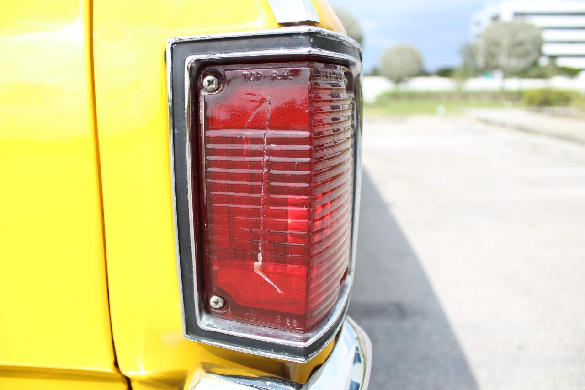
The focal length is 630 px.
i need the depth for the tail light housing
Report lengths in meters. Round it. 0.53 m
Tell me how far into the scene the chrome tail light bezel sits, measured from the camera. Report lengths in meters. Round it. 0.53 m
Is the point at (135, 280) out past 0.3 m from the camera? Yep
